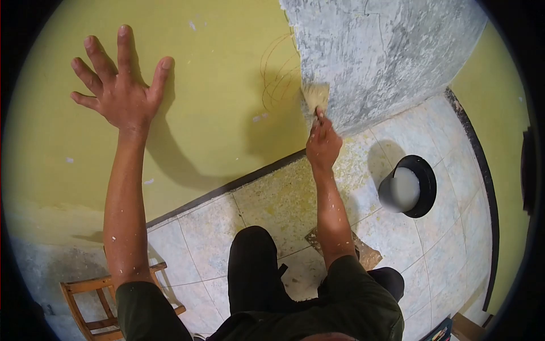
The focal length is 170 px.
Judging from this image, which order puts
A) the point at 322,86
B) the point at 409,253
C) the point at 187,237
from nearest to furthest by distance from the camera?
the point at 322,86 < the point at 409,253 < the point at 187,237

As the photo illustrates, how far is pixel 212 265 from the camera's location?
0.796m

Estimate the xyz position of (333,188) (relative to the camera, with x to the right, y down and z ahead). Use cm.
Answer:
(15.0, 4.1, 38.8)

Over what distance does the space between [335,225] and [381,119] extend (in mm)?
671

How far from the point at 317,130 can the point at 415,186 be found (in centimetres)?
54.3

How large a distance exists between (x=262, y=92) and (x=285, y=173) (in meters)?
0.530

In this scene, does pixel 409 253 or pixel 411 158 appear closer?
pixel 411 158

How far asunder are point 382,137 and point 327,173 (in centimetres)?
60.7

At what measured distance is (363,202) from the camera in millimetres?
711

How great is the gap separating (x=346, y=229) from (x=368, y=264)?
485 mm

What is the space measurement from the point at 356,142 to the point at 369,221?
0.384 metres

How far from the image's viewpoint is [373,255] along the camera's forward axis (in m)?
0.638

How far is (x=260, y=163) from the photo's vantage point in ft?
2.383

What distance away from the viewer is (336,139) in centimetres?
35.8

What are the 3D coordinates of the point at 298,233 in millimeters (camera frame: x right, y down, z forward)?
(135, 283, 752)

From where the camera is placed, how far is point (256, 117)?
398mm

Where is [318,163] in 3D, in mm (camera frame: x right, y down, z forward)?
(111, -17, 378)

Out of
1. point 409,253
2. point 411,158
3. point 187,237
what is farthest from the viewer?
point 187,237

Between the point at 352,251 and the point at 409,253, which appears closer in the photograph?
the point at 352,251

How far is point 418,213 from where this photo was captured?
0.485m

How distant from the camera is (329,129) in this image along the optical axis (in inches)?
14.02

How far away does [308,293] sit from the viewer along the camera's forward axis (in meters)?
0.663

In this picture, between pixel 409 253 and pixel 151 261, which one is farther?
pixel 151 261
